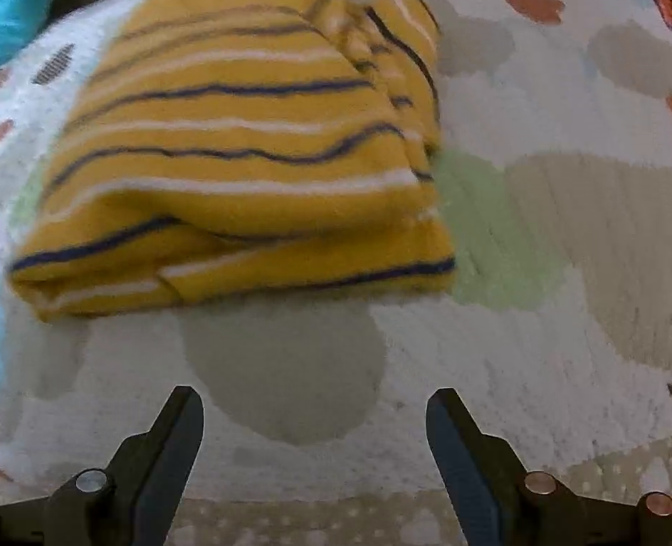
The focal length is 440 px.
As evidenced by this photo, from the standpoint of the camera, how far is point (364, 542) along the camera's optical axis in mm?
135

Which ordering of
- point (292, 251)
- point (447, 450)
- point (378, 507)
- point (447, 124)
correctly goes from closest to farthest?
point (447, 450), point (378, 507), point (292, 251), point (447, 124)

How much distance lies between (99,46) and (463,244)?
0.442 meters

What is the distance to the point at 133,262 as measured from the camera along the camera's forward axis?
0.555ft

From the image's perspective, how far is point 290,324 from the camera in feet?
0.598

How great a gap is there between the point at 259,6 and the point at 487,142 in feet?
0.507

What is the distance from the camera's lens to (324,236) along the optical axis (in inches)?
6.49

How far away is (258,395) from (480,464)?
0.109 metres

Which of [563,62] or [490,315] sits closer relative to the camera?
[490,315]

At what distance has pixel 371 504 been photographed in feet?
0.464

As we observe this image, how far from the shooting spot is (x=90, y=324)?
0.200m

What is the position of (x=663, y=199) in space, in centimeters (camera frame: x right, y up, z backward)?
(17.4, 3.9, -18.2)

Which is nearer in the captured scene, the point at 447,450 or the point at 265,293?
the point at 447,450

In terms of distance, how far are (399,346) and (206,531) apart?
10.8cm

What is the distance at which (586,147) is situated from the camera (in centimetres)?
20.7

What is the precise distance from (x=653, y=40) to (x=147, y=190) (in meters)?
0.389

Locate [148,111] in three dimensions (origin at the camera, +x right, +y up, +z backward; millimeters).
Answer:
(-84, 74, -176)

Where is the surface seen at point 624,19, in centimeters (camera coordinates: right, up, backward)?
(25.4, 22.0, -27.0)

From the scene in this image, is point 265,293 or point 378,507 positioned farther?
point 265,293

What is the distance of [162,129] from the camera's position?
16.8 centimetres

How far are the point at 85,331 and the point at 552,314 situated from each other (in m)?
0.222

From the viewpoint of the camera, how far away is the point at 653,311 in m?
0.155

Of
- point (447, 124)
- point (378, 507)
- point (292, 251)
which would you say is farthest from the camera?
point (447, 124)
